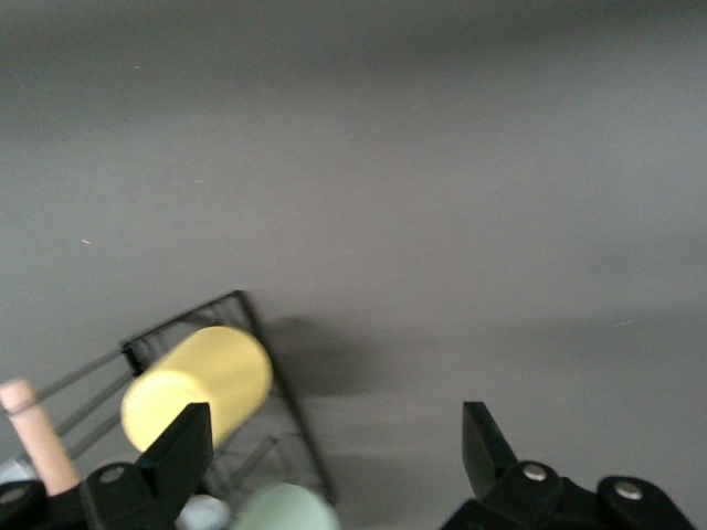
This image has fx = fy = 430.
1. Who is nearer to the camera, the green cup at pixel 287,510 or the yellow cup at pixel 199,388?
The yellow cup
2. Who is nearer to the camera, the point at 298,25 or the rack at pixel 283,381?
The point at 298,25
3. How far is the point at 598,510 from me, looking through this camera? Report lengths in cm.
9.7 cm
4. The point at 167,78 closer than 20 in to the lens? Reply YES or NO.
YES
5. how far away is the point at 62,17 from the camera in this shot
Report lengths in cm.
36.2 cm
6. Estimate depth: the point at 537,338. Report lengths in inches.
14.4 in
